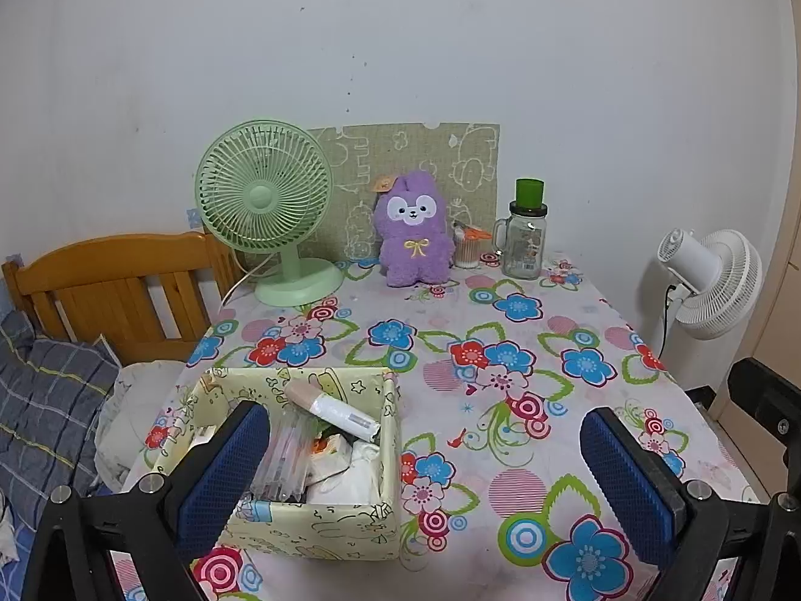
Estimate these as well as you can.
### Relative to the box located at [301, 530], tell me if the white fan located at [718, 274] is right or left in the image.
right

### Which horizontal direction does the white fan located at [718, 274] take toward the purple plush toy in this image, right or left?
left

### When the green fan located at [264, 183] is moved to the purple plush toy, does it go right or left in the photo?
right

### In the image, should the green fan located at [264, 183] move up or down to reach the white fan located at [718, 274]?
down

### Considering only the image's vertical axis, to reach the purple plush toy, which way does the box located at [301, 530] need to move?
up

